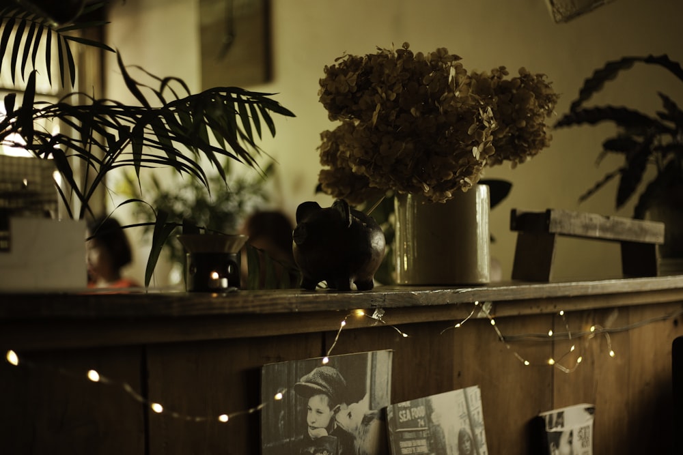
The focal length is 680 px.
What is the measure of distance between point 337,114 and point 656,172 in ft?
4.80

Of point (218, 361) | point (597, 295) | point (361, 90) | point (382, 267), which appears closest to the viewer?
point (218, 361)

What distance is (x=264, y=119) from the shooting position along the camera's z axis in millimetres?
1208

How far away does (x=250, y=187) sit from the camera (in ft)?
13.0

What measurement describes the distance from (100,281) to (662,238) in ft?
10.3

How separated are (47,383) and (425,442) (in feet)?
1.94

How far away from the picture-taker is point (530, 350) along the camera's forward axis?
1312mm

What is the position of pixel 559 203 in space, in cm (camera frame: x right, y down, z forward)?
(80, -9, 249)

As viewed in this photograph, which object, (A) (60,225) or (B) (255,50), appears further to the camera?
(B) (255,50)

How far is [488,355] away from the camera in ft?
4.07

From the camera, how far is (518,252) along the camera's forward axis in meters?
1.45

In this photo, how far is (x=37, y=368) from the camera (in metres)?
0.73

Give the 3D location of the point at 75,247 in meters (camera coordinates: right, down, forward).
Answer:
(-0.29, 0.02, 0.73)

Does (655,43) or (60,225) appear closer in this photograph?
(60,225)

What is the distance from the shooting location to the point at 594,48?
7.97ft

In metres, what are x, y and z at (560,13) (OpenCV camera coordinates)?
(0.56, -0.55, 1.76)

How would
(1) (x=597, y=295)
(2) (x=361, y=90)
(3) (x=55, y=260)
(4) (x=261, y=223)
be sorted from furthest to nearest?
(4) (x=261, y=223) > (1) (x=597, y=295) > (2) (x=361, y=90) > (3) (x=55, y=260)

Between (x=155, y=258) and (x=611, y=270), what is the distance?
175 cm

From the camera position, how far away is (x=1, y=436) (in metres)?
0.71

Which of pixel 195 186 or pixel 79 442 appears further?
pixel 195 186

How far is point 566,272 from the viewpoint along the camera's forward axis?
2.46 m

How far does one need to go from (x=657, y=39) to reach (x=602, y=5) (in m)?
0.72

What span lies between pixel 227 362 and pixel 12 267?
0.31 metres
